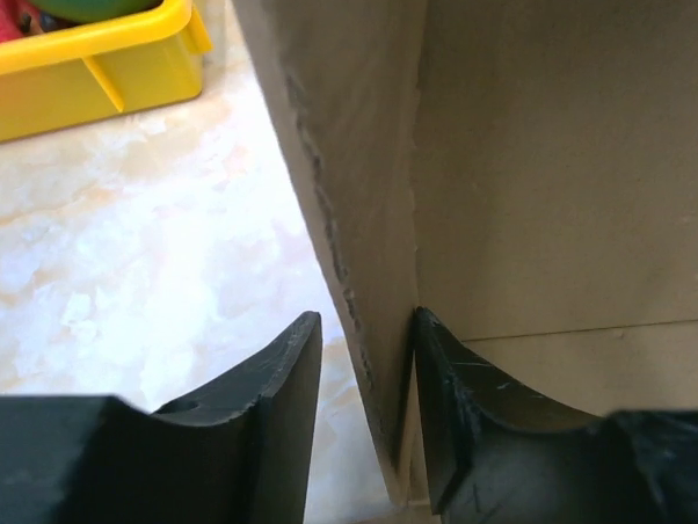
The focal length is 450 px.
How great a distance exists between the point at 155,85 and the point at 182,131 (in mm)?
33

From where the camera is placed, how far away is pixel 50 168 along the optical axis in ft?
0.947

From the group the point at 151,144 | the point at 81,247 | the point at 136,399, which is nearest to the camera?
the point at 136,399

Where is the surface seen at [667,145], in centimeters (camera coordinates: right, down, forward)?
(8.3, -3.0, 11.4)

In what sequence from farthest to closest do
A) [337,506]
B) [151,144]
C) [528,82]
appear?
[151,144]
[337,506]
[528,82]

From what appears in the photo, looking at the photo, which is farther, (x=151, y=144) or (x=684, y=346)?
(x=151, y=144)

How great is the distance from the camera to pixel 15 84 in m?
0.268

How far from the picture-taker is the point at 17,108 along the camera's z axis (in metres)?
0.284

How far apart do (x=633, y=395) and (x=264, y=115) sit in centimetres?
24.5

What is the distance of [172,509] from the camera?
0.047 meters

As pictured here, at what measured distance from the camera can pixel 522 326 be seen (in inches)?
6.70

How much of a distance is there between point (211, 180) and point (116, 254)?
0.065 m

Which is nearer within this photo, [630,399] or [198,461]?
[198,461]

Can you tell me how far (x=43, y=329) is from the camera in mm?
224

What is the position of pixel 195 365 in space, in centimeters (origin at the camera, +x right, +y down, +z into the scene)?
(-6.8, 4.6, 20.1)

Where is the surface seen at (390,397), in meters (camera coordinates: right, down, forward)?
(0.011, 0.036, 0.119)

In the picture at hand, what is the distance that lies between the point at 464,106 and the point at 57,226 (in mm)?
247

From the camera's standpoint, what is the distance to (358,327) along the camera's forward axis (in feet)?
0.299

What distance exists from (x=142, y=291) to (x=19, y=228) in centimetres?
10.1

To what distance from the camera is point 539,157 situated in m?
0.118

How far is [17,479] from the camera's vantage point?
0.032m

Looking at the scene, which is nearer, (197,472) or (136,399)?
(197,472)

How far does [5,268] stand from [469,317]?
246 mm
